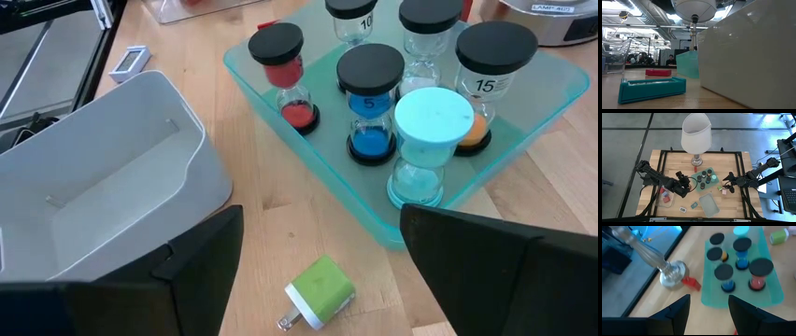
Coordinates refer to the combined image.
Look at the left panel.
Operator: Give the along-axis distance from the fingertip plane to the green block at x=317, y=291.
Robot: approximately 64 mm
